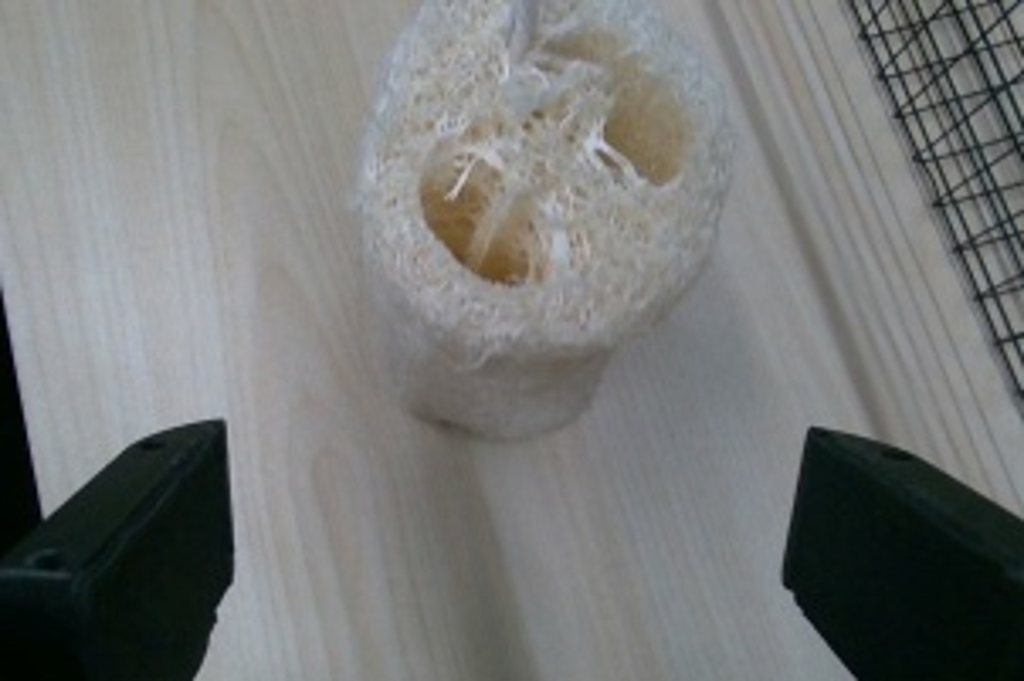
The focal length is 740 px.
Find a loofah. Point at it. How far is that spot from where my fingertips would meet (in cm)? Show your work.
Where the fingertips would meet: at (493, 462), depth ≈ 11.2 cm
Loofah: at (544, 177), depth ≈ 11.3 cm
Forward = object depth − fingertip depth = 11.3 − 11.2 = 0.1 cm
Right of the fingertips ≈ 0.8 cm
Down from the fingertips ≈ -4.4 cm
Distance = √(forward² + right² + down²) = √(0.1² + 0.8² + (-4.4)²) = 4.5 cm
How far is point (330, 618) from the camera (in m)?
0.176
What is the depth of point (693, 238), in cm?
11.7
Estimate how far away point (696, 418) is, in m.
0.186
